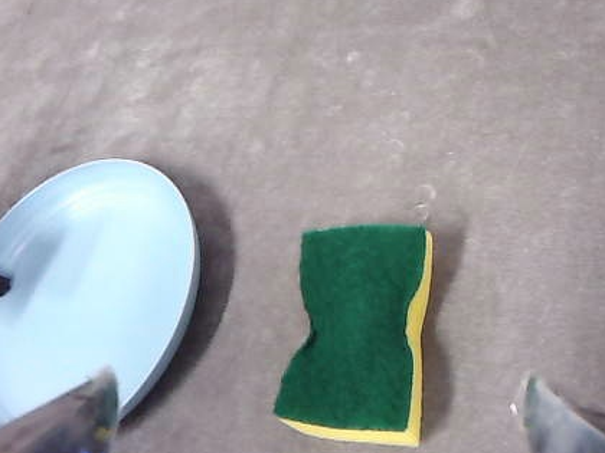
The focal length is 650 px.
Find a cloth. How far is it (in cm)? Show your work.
Pixel: (357, 330)
Endpoints: (346, 440), (361, 225)
Span in pixels = sqrt((361 - 346)**2 + (440 - 225)**2) = 216 px
Real span ~ 10.3 cm
Depth = focal length * real span / span in pixels = 650 * 10.3 / 216 = 31.0 cm
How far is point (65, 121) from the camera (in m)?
0.530
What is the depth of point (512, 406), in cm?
29.5
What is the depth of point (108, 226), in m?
0.450
